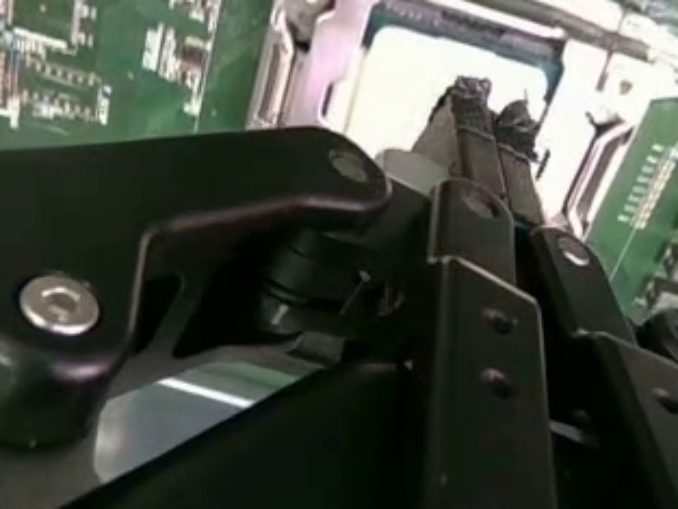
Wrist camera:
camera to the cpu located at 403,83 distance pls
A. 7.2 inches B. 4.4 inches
A. 7.2 inches

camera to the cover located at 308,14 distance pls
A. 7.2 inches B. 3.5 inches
A. 7.2 inches

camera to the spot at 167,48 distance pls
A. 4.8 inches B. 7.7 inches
B. 7.7 inches

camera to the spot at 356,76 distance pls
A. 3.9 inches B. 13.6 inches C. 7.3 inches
C. 7.3 inches

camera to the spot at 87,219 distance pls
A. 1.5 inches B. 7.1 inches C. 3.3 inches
C. 3.3 inches

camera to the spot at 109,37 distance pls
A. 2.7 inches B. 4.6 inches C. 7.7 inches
C. 7.7 inches

